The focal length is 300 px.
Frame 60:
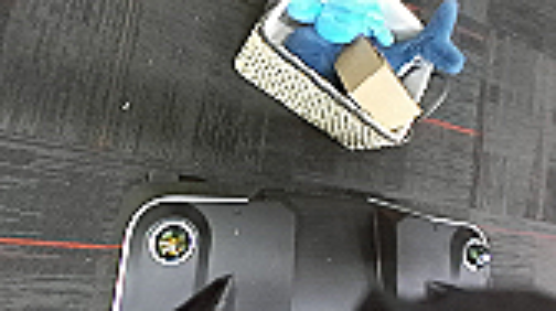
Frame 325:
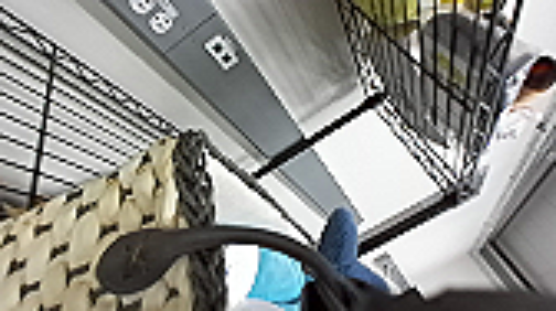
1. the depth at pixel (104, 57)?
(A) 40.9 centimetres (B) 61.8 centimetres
(A) 40.9 centimetres
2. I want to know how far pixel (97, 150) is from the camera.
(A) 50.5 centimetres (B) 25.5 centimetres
(A) 50.5 centimetres
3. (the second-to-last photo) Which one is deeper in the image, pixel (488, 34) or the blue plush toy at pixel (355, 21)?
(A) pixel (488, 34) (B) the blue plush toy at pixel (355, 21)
(A) pixel (488, 34)
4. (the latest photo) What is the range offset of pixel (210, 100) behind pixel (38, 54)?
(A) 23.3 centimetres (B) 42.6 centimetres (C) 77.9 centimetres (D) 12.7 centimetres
(D) 12.7 centimetres
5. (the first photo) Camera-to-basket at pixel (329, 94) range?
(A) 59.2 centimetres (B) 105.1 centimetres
(A) 59.2 centimetres
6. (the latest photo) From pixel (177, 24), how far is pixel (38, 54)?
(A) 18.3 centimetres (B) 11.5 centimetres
(A) 18.3 centimetres
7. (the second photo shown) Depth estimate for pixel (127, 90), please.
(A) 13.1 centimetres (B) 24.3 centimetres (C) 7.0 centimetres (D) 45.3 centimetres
(D) 45.3 centimetres
